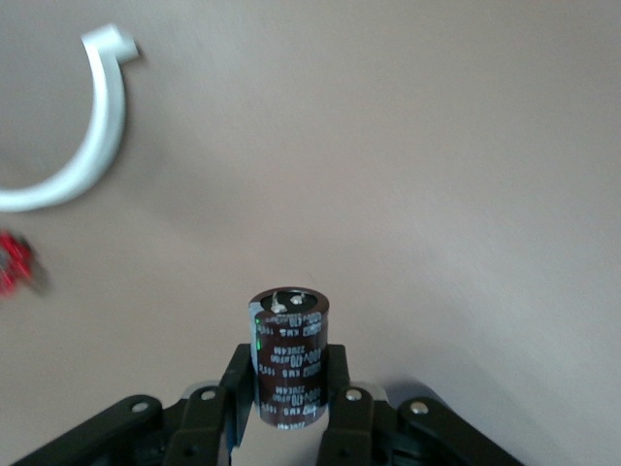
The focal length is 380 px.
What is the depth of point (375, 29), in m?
0.272
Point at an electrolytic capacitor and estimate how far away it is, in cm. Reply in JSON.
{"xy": [287, 353], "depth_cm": 13.5}
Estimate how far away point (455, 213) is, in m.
0.299
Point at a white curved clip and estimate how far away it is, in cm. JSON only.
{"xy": [92, 146], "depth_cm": 26.3}
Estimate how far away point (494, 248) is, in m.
0.305
